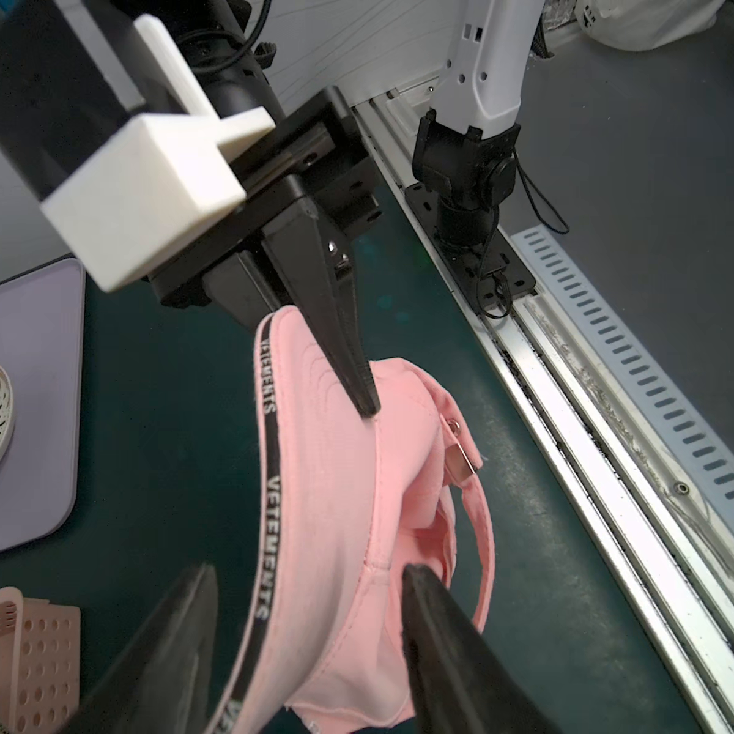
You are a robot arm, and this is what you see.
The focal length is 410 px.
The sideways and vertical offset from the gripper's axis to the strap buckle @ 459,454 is 9.4 centimetres to the right and 8.0 centimetres down.
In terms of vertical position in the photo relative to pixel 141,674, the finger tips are further up.
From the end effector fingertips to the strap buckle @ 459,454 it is 18.7 centimetres.
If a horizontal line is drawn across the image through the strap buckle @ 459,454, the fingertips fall below it.
